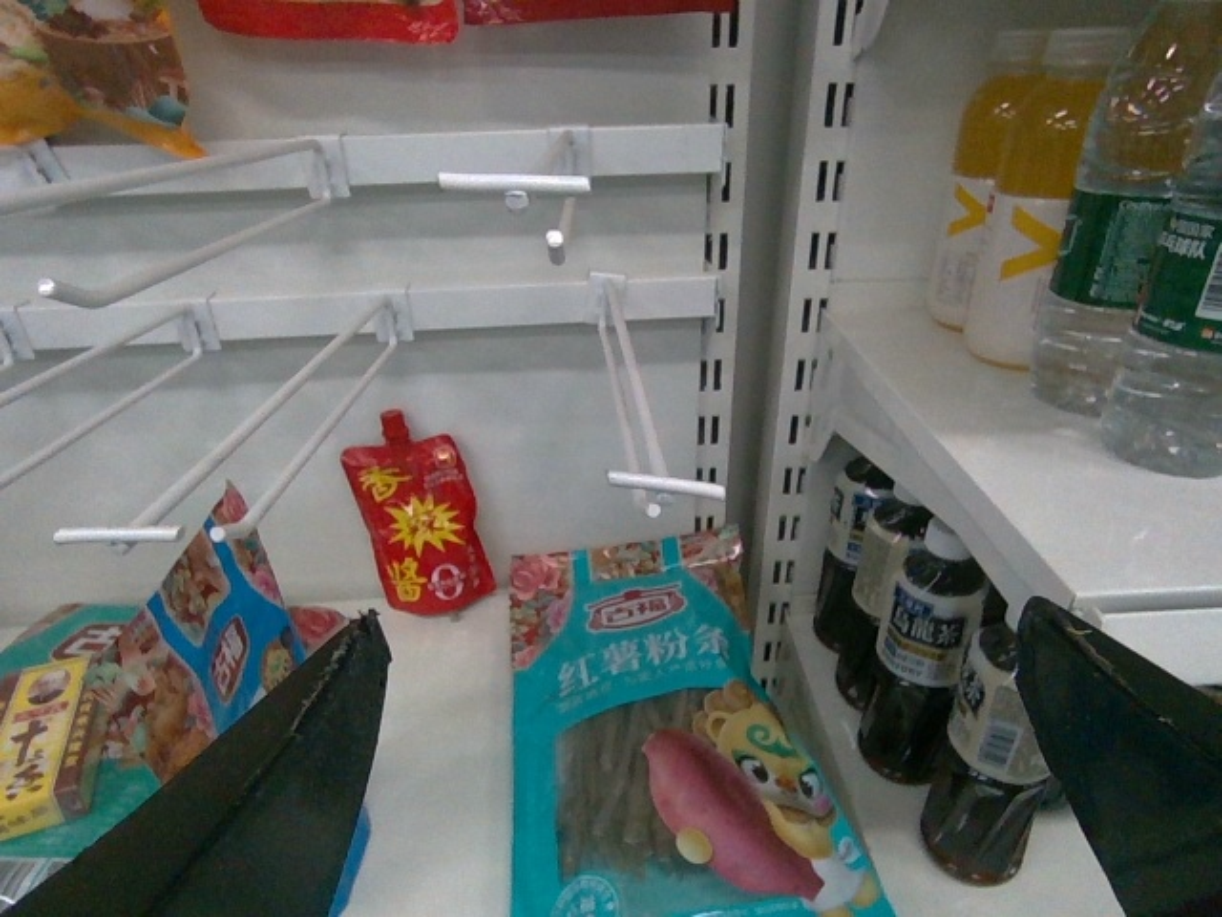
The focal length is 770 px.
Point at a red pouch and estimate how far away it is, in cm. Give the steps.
Location: (417, 514)
Edge pixels: (367, 529), (474, 493)
Size in the image = √((474 - 367)² + (529 - 493)²) = 113 px
True size ≈ 9.1 cm
Distance = focal length · true size / size in the image = 770 · 9.1 / 113 = 62.0 cm
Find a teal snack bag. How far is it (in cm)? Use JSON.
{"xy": [659, 765], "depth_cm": 45.6}
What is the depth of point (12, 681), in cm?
51.3
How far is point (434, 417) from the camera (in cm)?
59.3
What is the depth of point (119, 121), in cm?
42.9
